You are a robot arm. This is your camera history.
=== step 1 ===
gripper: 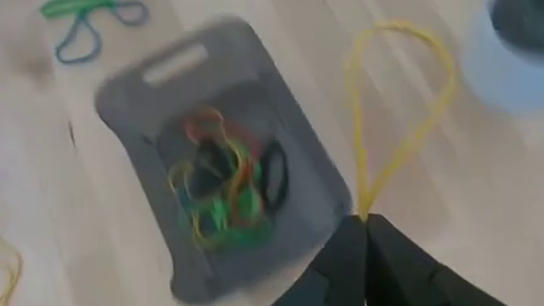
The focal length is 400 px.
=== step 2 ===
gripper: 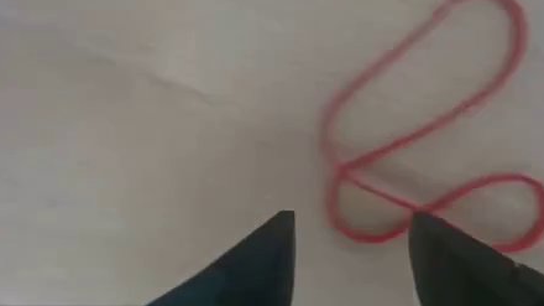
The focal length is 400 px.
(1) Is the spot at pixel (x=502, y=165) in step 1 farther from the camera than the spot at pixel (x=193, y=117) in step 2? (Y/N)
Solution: Y
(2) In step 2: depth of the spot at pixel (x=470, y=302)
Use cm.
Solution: 7.0 cm
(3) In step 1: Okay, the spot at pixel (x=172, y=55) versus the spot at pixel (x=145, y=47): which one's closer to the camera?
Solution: The spot at pixel (x=172, y=55)
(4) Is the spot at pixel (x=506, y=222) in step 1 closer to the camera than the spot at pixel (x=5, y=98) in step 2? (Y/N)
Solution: N
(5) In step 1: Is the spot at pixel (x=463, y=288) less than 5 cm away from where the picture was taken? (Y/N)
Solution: N
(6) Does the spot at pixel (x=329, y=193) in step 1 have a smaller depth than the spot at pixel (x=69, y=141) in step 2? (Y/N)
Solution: N
